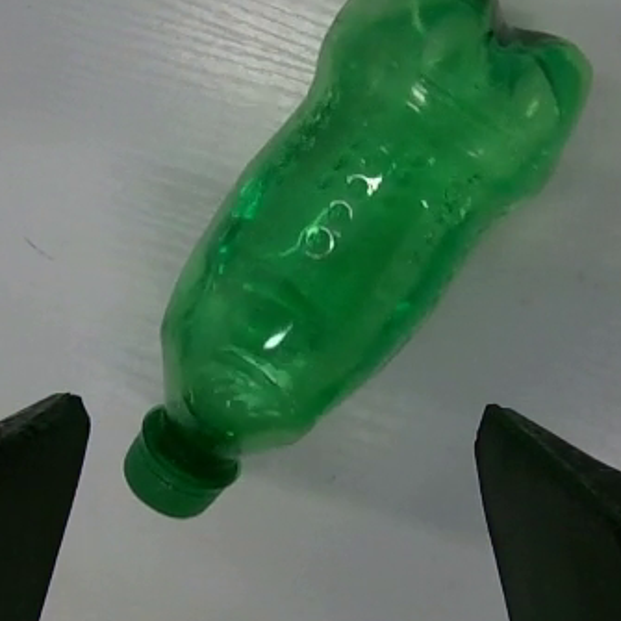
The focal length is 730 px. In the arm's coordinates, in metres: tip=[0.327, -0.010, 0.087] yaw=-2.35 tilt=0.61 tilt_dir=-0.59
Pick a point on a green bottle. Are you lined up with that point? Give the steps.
Green bottle: pixel (438, 114)
Going straight down, the gripper lands at: (294, 377)
Error right in the picture ≈ 0.029 m
Error up in the picture ≈ 0.060 m
Picture right, in the arm's axes = (cos(yaw), sin(yaw)) = (cos(-2.35), sin(-2.35)) = (-0.703, -0.711)
Picture up, in the arm's axes = (-sin(yaw), cos(yaw)) = (0.711, -0.703)
Move = error right · picture right + error up · picture up = 0.029 · (-0.703, -0.711) + 0.060 · (0.711, -0.703) = (0.022, -0.063) m
Goal = tip + move = (0.327, -0.010) + (0.022, -0.063) = (0.349, -0.073) m
Distance to move = √(0.022² + (-0.063)²) = 0.067 m
Lined up (within 0.02 m)? 0.067 ≥ 0.02, so no
